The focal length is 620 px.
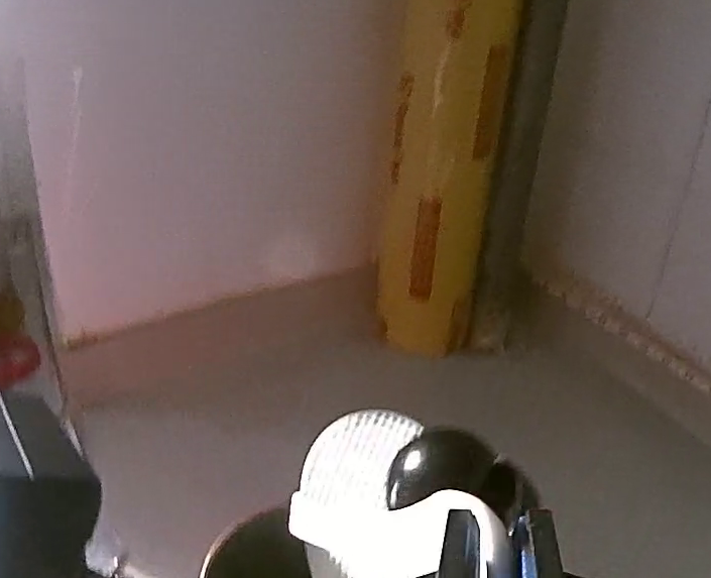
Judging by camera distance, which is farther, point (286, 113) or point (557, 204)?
point (557, 204)

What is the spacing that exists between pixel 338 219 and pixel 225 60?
7.56 inches

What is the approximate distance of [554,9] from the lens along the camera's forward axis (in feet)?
1.475

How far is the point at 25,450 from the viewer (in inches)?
5.11

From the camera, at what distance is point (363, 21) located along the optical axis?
1.666 ft

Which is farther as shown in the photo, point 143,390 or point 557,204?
point 557,204

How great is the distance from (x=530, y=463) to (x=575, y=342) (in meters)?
0.180

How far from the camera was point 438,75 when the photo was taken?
46.1 centimetres

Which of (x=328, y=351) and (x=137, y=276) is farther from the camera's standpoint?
(x=328, y=351)

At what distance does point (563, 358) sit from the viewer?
23.49 inches

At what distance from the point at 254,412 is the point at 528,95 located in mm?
344

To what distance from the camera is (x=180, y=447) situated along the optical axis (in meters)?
0.468

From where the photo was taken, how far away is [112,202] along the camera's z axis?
0.469 meters

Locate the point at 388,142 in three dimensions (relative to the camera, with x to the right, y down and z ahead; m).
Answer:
(0.028, -0.138, 0.578)

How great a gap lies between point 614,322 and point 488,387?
141mm

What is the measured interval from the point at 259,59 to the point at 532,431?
0.384 metres

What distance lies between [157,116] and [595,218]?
0.411m

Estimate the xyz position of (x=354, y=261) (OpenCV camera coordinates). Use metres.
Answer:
(-0.001, -0.027, 0.619)

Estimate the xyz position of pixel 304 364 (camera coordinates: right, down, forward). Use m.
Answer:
(-0.048, 0.068, 0.570)

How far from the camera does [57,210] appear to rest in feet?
1.466

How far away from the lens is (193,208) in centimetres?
50.9

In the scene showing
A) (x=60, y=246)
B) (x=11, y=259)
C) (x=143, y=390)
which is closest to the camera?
(x=60, y=246)

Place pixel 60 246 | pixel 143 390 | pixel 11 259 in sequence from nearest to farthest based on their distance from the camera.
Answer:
pixel 60 246
pixel 143 390
pixel 11 259
